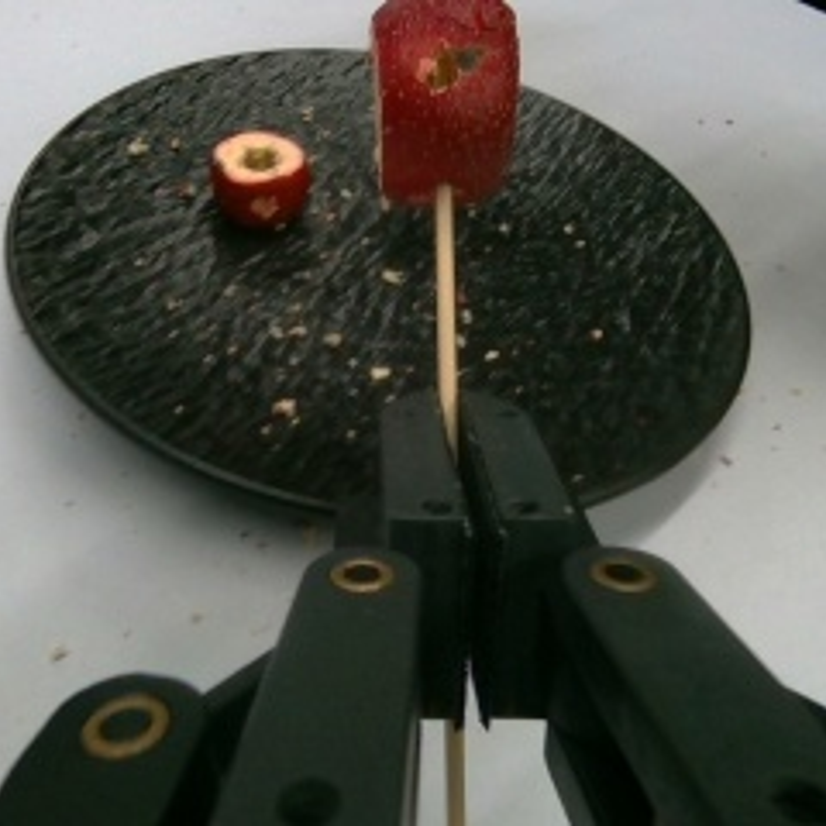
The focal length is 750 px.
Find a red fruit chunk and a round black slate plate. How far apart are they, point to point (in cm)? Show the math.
Red fruit chunk: pixel (445, 43), depth ~ 8.6 cm
Round black slate plate: pixel (221, 332), depth ~ 19.3 cm
Difference across the image ~ 5.2 cm
Depth difference = 19.3 - 8.6 = 10.7 cm
Straight-line distance = sqrt(difference across the image**2 + depth difference**2) = sqrt(5.2**2 + 10.7**2) = 11.9 cm
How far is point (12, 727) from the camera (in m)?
0.137
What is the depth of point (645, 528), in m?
0.185
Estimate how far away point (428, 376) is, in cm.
19.6
